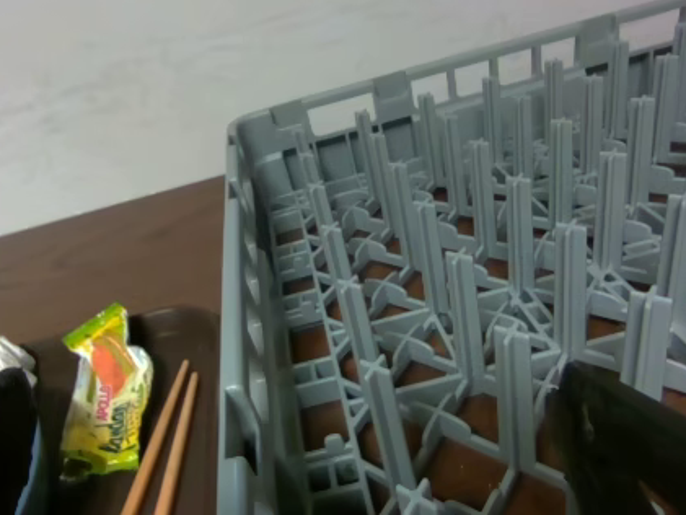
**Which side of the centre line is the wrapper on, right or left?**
Left.

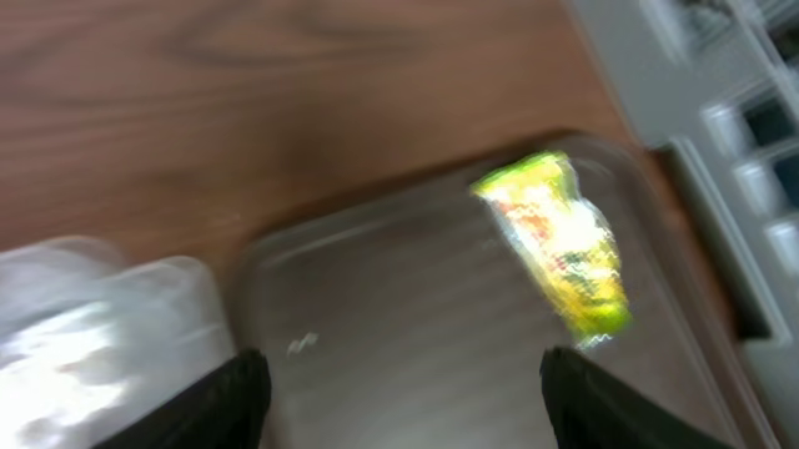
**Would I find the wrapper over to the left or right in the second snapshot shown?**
Right.

